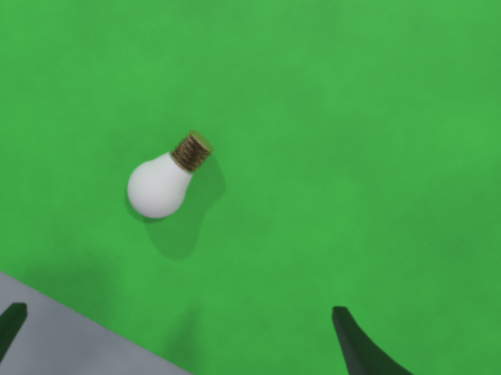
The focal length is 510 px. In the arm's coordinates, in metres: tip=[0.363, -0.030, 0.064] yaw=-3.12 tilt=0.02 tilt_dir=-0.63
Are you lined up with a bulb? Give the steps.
Bulb: at (167, 176)
Spot straight below the gripper: (210, 152)
Offset right in the image ~ -0.020 m
Offset up in the image ~ -0.007 m
Image right, in the arm's axes = (cos(yaw), sin(yaw)) = (cos(-3.12), sin(-3.12)) = (-1.000, -0.022)
Image up, in the arm's axes = (-sin(yaw), cos(yaw)) = (0.022, -1.000)
Move = offset right * image right + offset up * image up = -0.020 * (-1.000, -0.022) + (-0.007) * (0.022, -1.000) = (0.020, 0.007) m
Goal = tip + move = (0.363, -0.030) + (0.020, 0.007) = (0.383, -0.023) m
Length of the move = sqrt(0.020**2 + 0.007**2) = 0.021 m
Lined up (within 0.02 m)? 0.021 >= 0.02, so no
